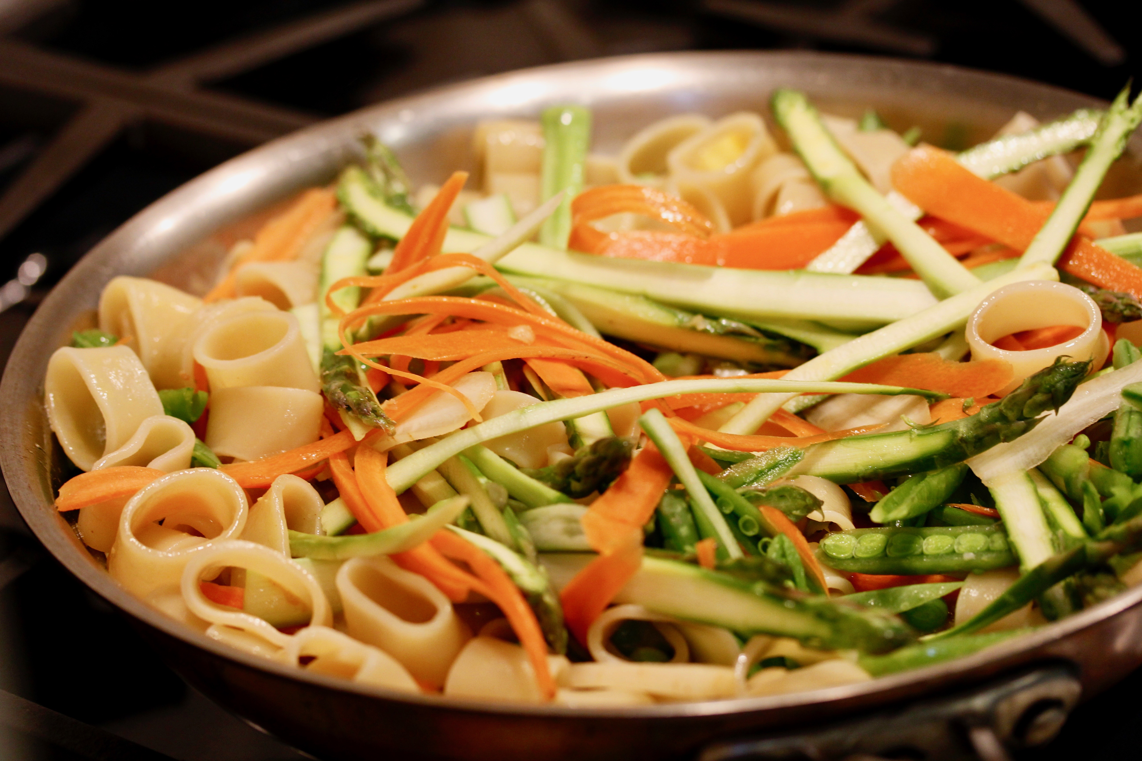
**Can u tell how long the tube pasta at pixel 255,565 is
(in mm) A rough figure will do.**
32

**Estimate the sugar snap pea pod at pixel 917,550's real width, not how big it looks in the image. (in mm) A rough figure will do.**
10

